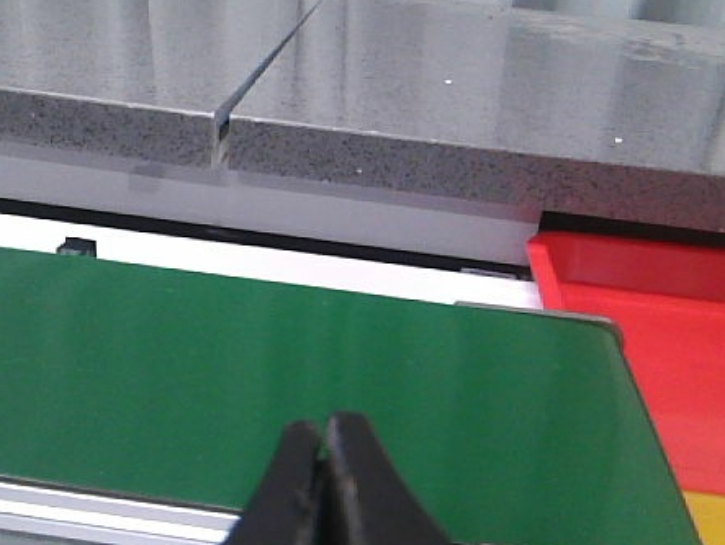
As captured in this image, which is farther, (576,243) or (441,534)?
(576,243)

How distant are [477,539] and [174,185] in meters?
0.38

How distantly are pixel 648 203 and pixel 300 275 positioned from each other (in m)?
0.23

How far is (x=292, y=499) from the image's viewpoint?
0.09m

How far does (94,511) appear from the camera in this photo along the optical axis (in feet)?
0.84

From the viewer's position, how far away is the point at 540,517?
268 mm

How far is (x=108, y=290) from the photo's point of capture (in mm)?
362

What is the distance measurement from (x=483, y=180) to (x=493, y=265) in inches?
2.94

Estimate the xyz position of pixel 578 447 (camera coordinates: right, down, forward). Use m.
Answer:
(0.079, 0.064, 0.303)

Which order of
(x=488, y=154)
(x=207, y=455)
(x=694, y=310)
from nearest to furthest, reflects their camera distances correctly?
1. (x=207, y=455)
2. (x=488, y=154)
3. (x=694, y=310)

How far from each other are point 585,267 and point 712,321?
86 millimetres

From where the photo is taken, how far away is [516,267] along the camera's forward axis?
577mm

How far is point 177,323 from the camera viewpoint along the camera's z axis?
0.34 m

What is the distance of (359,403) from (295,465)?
21.5 cm

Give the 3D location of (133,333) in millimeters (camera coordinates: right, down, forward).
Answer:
(-96, 25, 334)

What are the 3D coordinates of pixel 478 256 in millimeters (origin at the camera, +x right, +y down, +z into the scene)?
(82, -12, 574)

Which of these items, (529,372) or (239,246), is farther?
(239,246)

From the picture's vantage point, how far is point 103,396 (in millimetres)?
296

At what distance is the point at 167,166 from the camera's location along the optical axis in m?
0.55

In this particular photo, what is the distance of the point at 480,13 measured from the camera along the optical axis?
0.99 meters

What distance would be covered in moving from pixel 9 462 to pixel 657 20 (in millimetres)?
1120

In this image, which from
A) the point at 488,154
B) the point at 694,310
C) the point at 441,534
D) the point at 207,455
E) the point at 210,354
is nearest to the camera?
the point at 441,534

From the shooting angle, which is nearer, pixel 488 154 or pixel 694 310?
pixel 488 154
